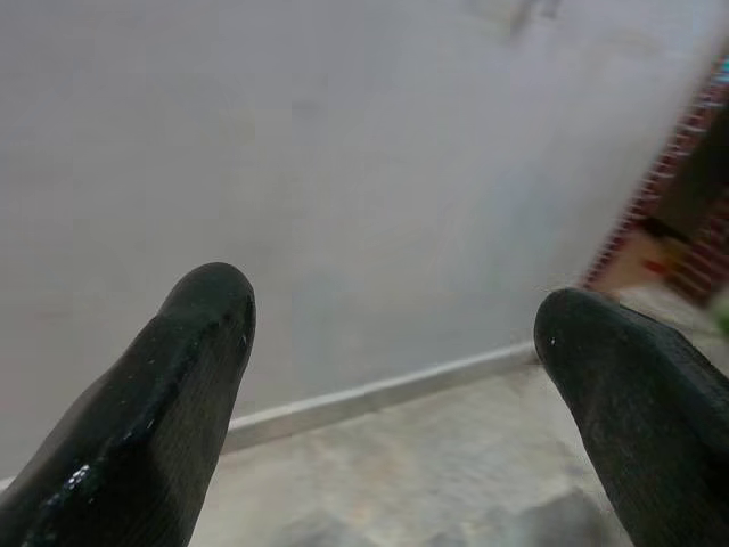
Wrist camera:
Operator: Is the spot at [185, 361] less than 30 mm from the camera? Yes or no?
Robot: no
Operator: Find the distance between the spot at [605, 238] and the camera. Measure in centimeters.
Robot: 103.3 cm
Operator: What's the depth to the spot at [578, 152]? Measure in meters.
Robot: 0.827 m
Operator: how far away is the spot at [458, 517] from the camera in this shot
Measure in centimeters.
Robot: 88.6 cm
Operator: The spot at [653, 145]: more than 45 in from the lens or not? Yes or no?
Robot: no
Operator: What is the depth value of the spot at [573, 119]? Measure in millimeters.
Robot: 785 mm
